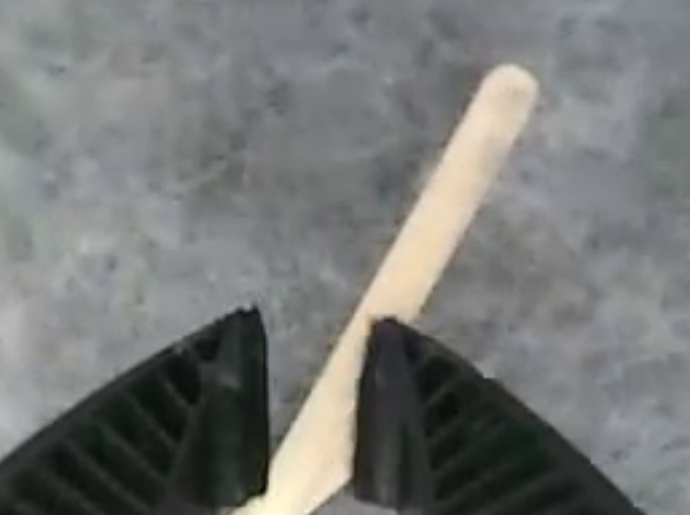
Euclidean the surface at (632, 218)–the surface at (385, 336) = 29 mm.
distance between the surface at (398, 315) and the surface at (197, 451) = 32 mm.
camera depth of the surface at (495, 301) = 133 mm.
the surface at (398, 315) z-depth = 134 mm.
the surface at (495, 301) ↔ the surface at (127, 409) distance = 43 mm.
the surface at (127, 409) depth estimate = 111 mm.
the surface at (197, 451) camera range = 111 mm.
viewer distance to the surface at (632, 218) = 128 mm.
